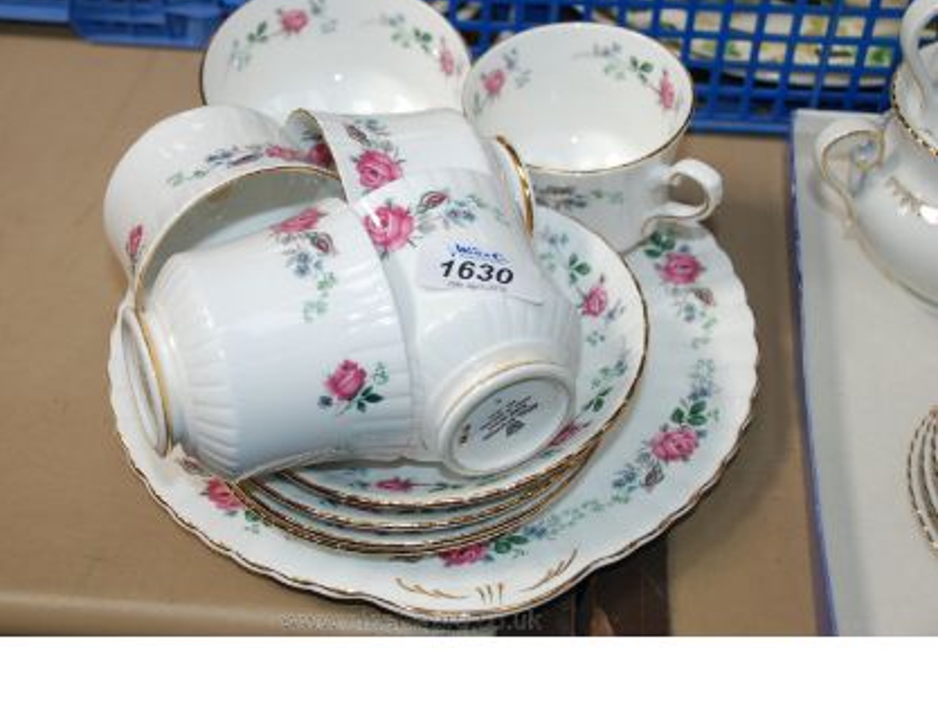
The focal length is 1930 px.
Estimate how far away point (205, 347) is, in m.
0.566
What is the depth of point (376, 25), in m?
0.779
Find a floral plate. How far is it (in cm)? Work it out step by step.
Position in the image: (581, 520)
Opposite edges: (244, 565), (756, 376)
Size in the image = √((756 − 244)² + (565 − 376)²) = 546 px
Actual size ≈ 18.2 cm
Depth = focal length × actual size / size in the image = 1930 × 18.2 / 546 = 64.3 cm
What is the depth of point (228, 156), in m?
0.634
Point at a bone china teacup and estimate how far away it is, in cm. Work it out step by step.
Position in the image: (594, 124)
Opposite edges: (495, 46), (705, 217)
Size in the image = √((705 − 495)² + (217 − 46)²) = 271 px
Actual size ≈ 10.4 cm
Depth = focal length × actual size / size in the image = 1930 × 10.4 / 271 = 74.1 cm
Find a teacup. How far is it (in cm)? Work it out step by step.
Position in the image: (473, 320)
Opposite edges: (426, 172), (518, 462)
Size in the image = √((518 − 426)² + (462 − 172)²) = 304 px
Actual size ≈ 9.3 cm
Depth = focal length × actual size / size in the image = 1930 × 9.3 / 304 = 59.0 cm
